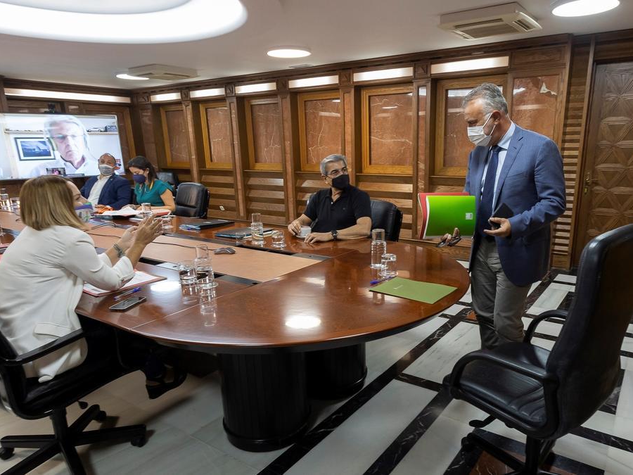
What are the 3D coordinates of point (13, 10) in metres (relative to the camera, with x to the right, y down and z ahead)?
(-2.37, -1.77, 3.23)

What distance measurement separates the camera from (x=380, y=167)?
550 cm

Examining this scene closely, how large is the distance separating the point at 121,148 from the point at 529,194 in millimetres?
6837

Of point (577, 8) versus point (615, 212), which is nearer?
point (577, 8)

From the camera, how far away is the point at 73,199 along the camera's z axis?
69.0 inches

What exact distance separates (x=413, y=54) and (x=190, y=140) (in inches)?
151

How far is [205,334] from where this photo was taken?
55.3 inches

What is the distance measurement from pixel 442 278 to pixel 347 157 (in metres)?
3.77

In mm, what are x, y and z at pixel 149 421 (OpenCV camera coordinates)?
(-853, 936, 2125)

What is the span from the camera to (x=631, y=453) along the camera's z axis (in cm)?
185

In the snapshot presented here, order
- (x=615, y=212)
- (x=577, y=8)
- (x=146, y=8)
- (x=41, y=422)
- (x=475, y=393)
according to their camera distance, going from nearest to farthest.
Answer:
(x=475, y=393)
(x=41, y=422)
(x=577, y=8)
(x=146, y=8)
(x=615, y=212)

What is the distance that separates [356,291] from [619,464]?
4.33 feet

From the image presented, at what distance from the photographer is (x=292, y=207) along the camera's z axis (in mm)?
6220

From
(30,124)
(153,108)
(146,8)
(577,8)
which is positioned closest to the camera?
(577,8)

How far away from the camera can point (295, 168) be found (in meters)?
6.10

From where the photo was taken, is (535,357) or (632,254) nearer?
(632,254)

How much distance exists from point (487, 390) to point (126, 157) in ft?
23.7

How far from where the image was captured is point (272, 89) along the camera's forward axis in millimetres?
5906

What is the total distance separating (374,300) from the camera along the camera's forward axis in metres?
1.66

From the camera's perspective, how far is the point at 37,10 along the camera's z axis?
3.30 meters

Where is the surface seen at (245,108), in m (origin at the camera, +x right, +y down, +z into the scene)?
(-1.10, -1.97, 6.42)

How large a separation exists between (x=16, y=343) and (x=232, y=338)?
2.91 feet

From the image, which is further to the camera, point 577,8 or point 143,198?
point 143,198
